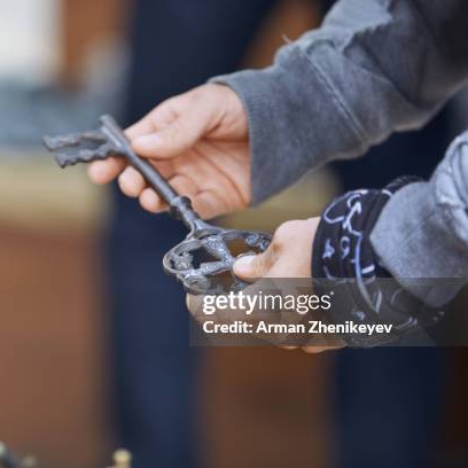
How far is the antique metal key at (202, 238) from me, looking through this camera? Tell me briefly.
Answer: Roughly 1.47 meters from the viewpoint.
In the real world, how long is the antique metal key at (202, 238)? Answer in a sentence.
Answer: I'd say 0.18 meters.
